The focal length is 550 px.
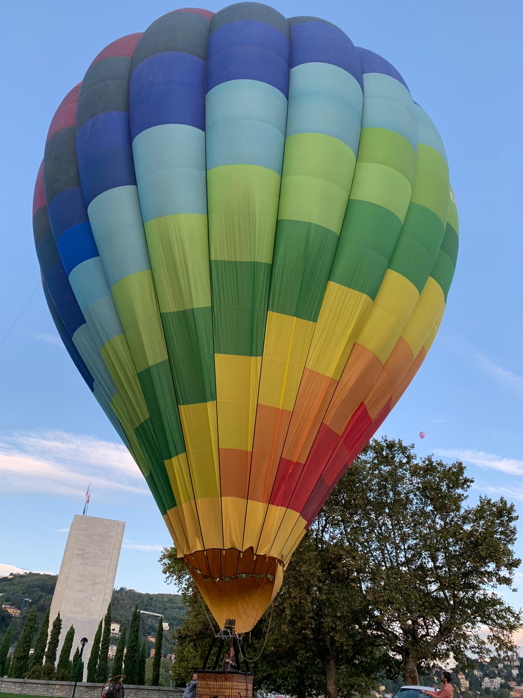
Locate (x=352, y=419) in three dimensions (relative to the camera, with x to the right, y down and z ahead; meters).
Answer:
(1.45, 1.13, 8.76)

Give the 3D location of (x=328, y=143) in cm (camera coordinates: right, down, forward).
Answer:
(104, -318, 855)

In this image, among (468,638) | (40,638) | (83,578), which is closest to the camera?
(468,638)

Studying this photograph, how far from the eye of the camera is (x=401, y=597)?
1590 centimetres

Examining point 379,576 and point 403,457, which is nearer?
point 379,576

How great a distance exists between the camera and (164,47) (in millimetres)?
9320

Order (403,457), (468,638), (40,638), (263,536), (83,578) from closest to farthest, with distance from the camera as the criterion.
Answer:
(263,536), (468,638), (403,457), (40,638), (83,578)

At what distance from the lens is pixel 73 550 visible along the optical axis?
139 ft

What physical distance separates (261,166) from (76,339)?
444 cm

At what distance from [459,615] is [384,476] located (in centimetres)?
468

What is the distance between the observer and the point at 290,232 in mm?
8070

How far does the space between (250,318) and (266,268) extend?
0.77 meters

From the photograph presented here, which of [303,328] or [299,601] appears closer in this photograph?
[303,328]

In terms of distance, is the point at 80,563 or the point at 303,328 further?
the point at 80,563

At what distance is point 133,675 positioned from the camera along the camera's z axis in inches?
1191

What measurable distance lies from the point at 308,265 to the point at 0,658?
3291cm

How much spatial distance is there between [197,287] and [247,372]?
143cm

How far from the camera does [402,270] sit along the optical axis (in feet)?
30.0

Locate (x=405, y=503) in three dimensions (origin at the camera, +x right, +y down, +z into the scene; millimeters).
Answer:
(4825, 5160, 18406)

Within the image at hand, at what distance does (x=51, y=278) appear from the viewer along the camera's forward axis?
10.2 metres

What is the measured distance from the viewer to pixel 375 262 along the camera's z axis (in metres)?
8.60

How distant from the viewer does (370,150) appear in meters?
9.10

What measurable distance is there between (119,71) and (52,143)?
1787mm
